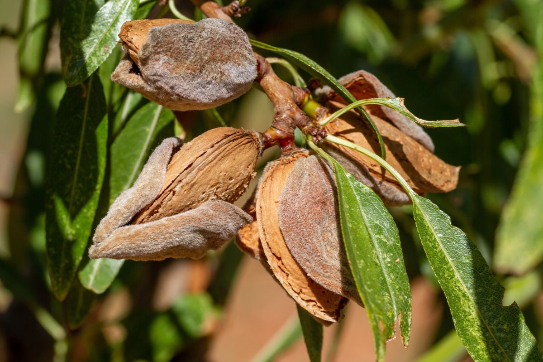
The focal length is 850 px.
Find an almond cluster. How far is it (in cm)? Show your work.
Location: (282, 190)
Opposite edges: (149, 160), (453, 187)
Size in the image = sqrt((453 - 149)^2 + (187 - 160)^2) = 305 px
Real size: about 7.1 cm
Depth = focal length * real size / size in the image = 850 * 7.1 / 305 = 19.8 cm
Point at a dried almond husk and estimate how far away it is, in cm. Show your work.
Location: (280, 250)
Opposite edges: (264, 171), (320, 319)
Size in the image = sqrt((320 - 264)^2 + (319 - 171)^2) = 158 px
Real size: about 3.7 cm
Depth = focal length * real size / size in the image = 850 * 3.7 / 158 = 19.9 cm
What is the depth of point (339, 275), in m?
0.20
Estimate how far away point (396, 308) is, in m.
0.19
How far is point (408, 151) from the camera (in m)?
0.22
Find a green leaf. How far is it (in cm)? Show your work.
Location: (75, 179)
Opposite edges: (59, 298), (91, 76)
Size in the image = sqrt((91 - 59)^2 + (298 - 76)^2) = 224 px
Real size: about 5.9 cm
Depth = focal length * real size / size in the image = 850 * 5.9 / 224 = 22.4 cm
